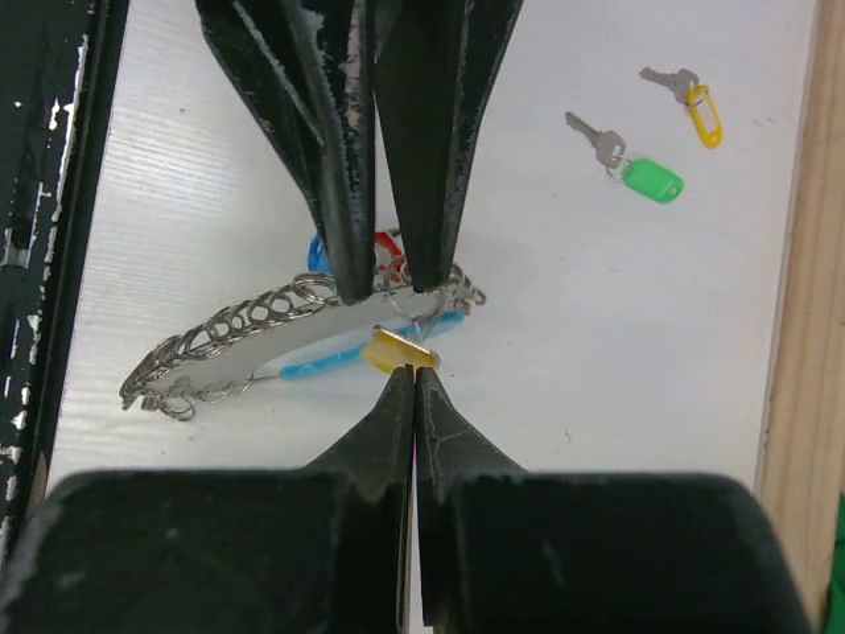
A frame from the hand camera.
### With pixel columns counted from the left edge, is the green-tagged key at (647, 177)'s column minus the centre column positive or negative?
positive

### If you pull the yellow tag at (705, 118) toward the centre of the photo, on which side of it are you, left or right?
left

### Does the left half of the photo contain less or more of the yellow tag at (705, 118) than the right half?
less

